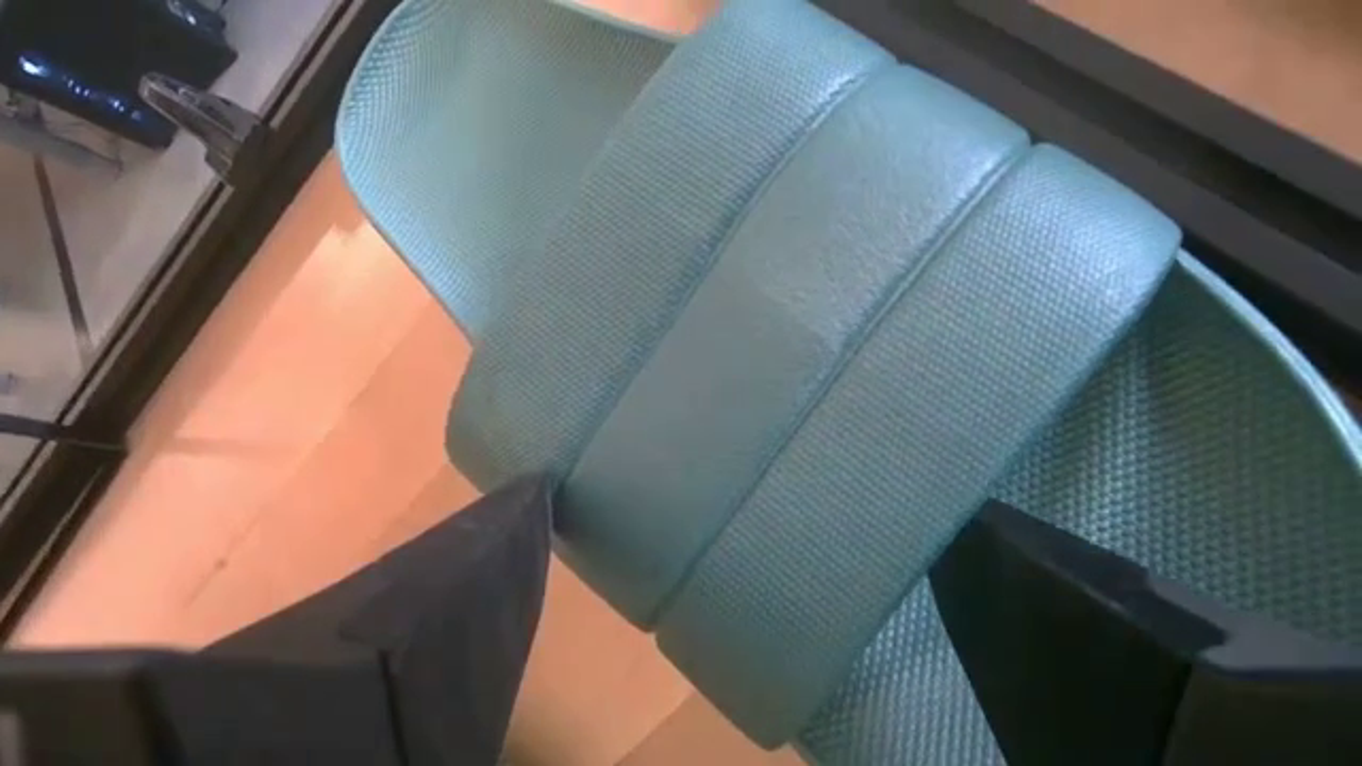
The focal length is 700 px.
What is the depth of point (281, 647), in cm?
4.8
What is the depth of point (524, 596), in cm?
8.7
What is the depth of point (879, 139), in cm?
9.2
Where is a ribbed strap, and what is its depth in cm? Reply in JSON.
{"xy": [990, 341], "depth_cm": 8.5}
